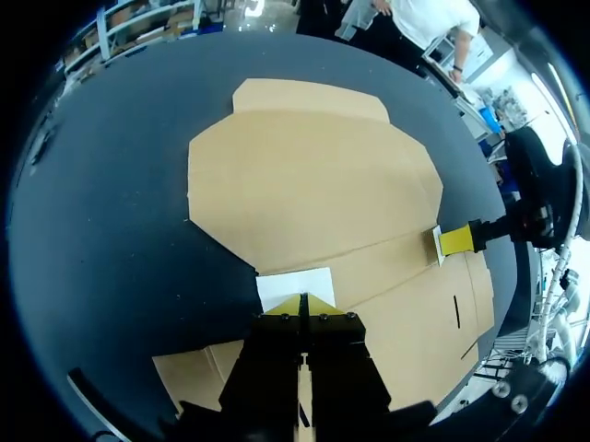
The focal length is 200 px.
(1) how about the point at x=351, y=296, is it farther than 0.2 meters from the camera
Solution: No.
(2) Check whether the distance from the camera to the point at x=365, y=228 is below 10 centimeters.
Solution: No.
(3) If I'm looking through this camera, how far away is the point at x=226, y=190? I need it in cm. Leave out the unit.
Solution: 12.8
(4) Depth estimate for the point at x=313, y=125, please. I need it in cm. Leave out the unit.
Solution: 16.8
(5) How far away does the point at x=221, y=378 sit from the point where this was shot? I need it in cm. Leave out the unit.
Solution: 9.0
